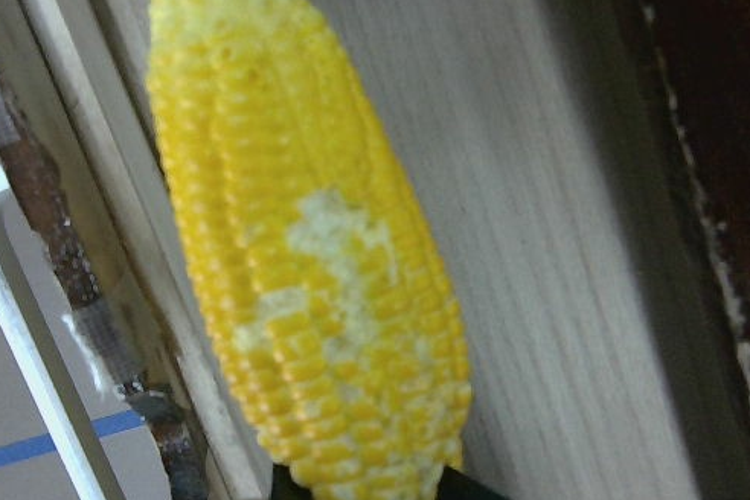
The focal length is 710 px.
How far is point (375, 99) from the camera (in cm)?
22.7
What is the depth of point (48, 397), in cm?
21.0
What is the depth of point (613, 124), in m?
0.228
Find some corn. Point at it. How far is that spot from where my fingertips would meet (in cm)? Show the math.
Where the fingertips would meet: pixel (356, 469), depth ≈ 16.0 cm
Corn: pixel (322, 285), depth ≈ 12.1 cm
Ahead = object depth - fingertip depth = 12.1 - 16.0 = -3.9 cm
Right of the fingertips ≈ -0.9 cm
Down from the fingertips ≈ -4.6 cm
Total distance = √(ahead² + right² + down²) = √((-3.9)² + (-0.9)² + (-4.6)²) = 6.1 cm
